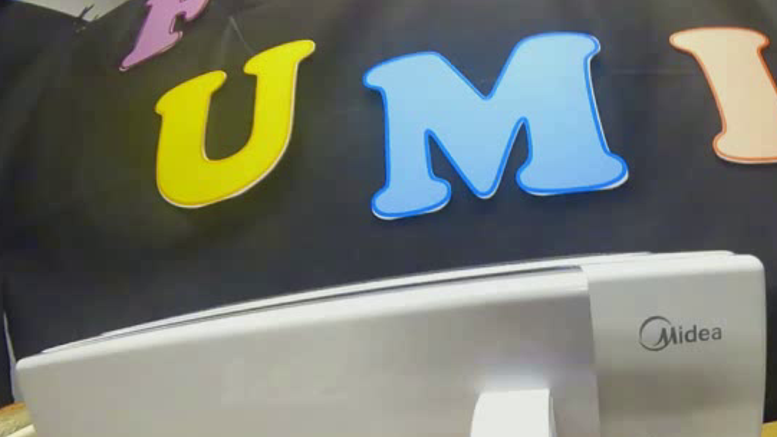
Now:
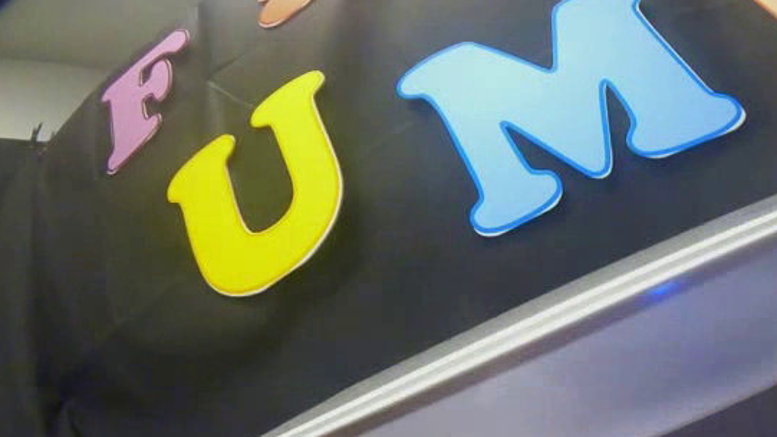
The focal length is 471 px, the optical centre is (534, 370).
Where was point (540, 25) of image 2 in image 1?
[501, 53]
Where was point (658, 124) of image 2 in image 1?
[548, 167]
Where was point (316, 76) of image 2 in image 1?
[309, 45]
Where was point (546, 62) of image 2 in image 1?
[486, 88]
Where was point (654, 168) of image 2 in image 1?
[529, 202]
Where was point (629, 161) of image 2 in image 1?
[511, 191]
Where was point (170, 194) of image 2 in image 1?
[158, 105]
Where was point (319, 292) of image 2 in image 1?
[240, 222]
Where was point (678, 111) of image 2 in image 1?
[571, 160]
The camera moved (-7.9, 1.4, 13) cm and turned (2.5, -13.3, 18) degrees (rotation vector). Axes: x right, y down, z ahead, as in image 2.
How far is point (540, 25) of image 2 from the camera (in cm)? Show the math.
Same point in image 1: (501, 53)
Lens distortion: too large to triangulate
Estimated depth ~ 42.3 cm
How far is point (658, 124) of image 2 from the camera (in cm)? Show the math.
Same point in image 1: (548, 167)
Lens distortion: too large to triangulate
Estimated depth ~ 42.2 cm
